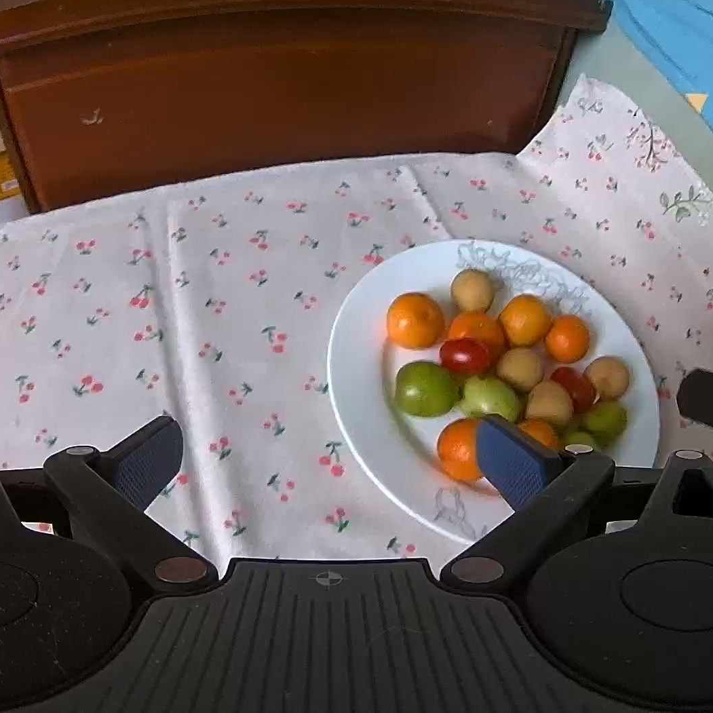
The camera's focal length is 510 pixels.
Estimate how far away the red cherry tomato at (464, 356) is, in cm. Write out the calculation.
Real size ≈ 2.7 cm
Edge pixels: (439, 356), (491, 356)
Size in pixels = 491 − 439 = 52 px
Depth = focal length × real size ÷ size in pixels = 510 × 2.7 ÷ 52 = 26.5 cm
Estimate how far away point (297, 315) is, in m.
0.298
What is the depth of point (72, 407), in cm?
24.5
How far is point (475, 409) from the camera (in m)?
0.240
